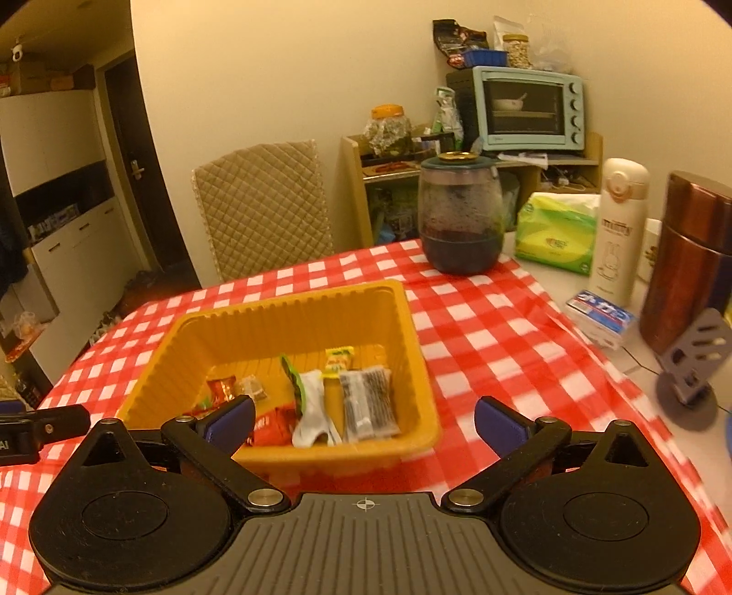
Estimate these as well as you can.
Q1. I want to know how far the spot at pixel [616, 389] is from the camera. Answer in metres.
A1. 0.254 metres

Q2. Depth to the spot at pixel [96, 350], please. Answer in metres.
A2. 0.469 metres

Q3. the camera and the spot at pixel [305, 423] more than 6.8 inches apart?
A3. yes

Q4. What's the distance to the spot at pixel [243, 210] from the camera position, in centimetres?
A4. 104.4 centimetres

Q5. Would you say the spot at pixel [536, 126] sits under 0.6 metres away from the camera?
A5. no

